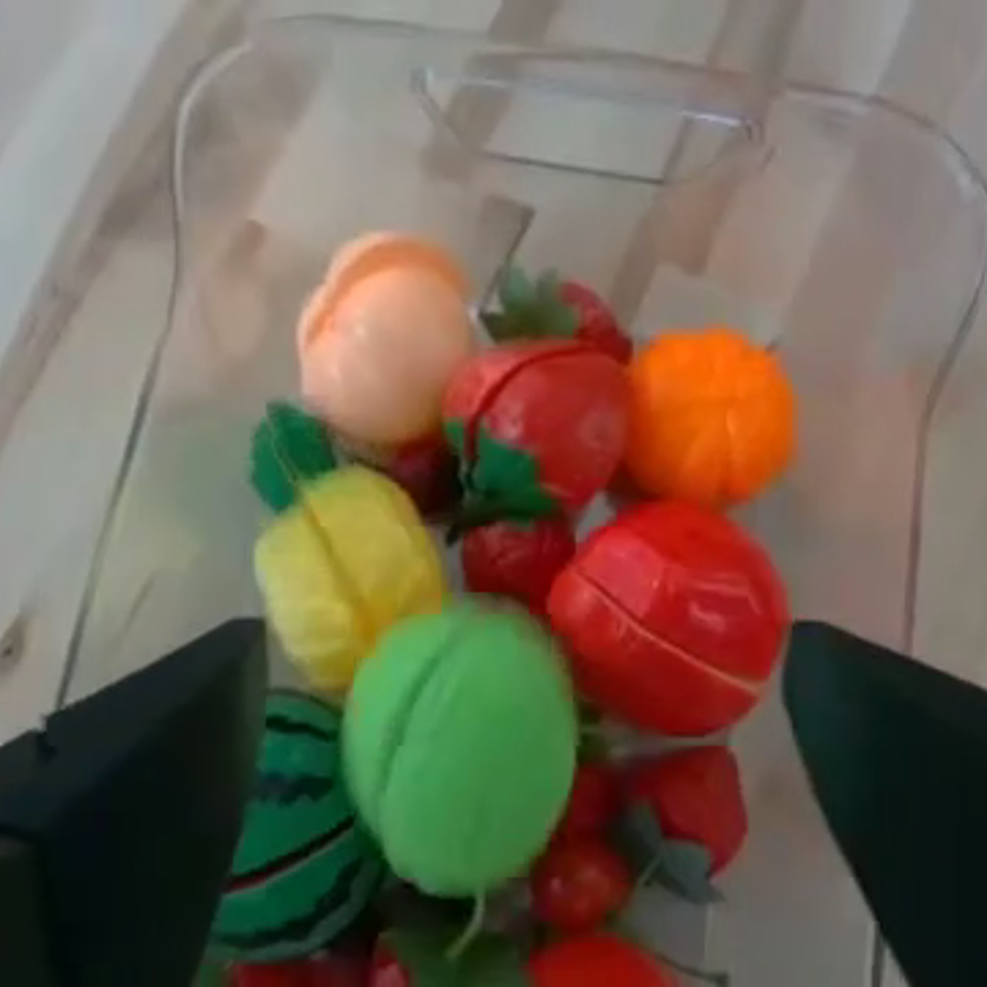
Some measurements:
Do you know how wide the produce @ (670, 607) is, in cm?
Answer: 5.5 cm.
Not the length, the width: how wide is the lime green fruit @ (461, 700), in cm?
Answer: 5.1 cm.
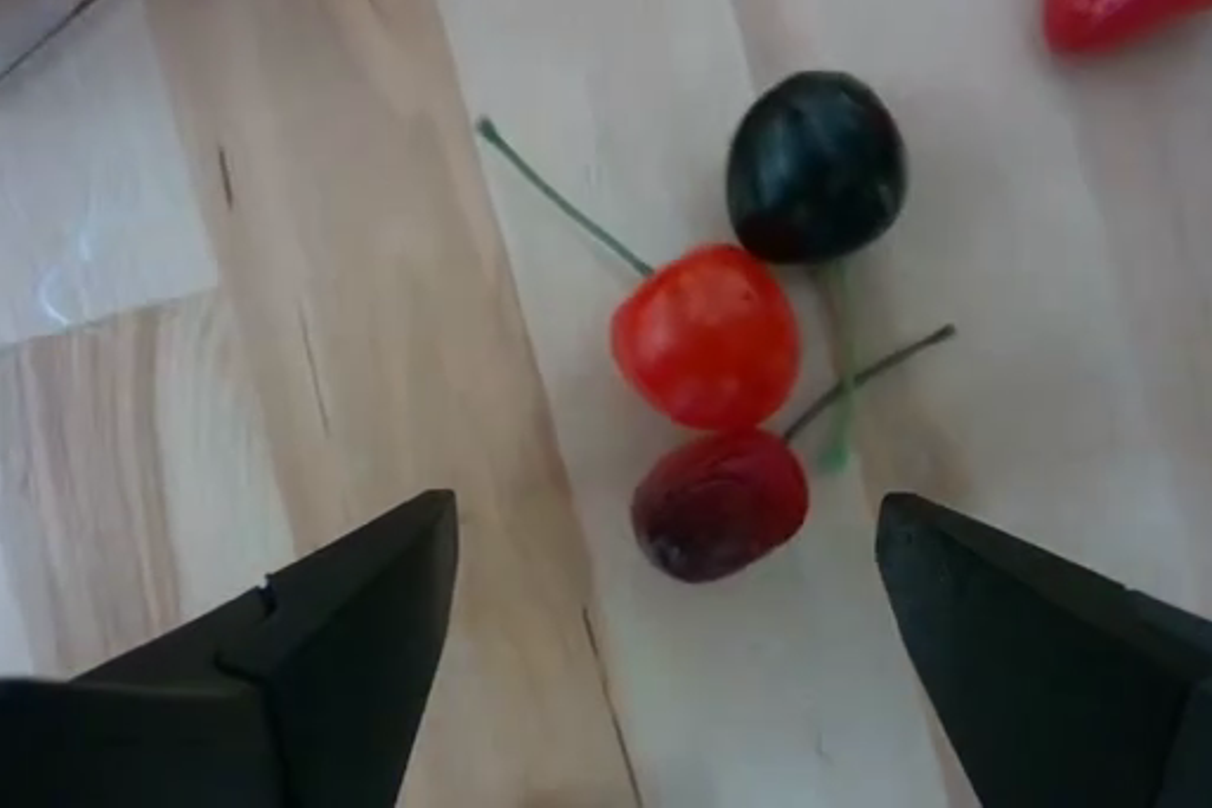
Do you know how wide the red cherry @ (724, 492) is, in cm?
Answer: 2.4 cm.
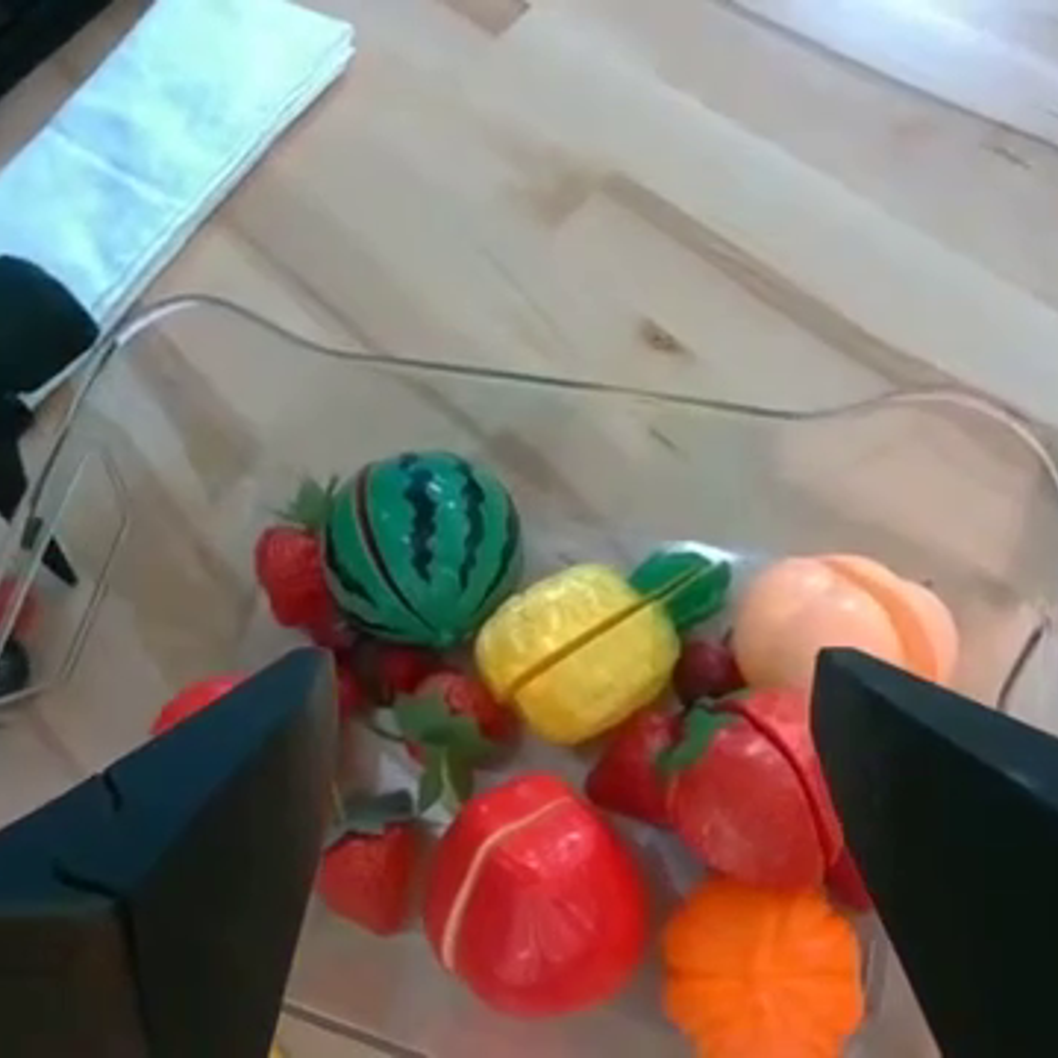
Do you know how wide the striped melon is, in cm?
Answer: 5.8 cm.
